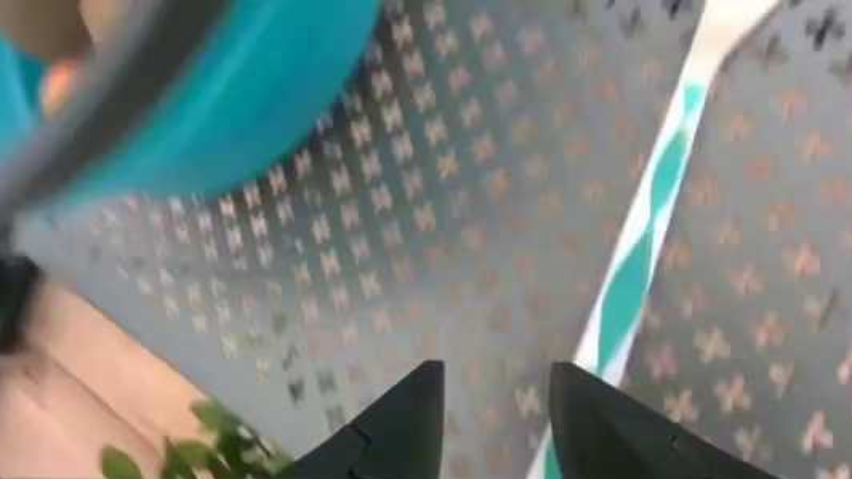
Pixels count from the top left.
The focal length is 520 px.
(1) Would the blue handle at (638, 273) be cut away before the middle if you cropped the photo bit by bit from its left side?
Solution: No
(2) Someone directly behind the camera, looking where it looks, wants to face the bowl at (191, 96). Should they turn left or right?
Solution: Left
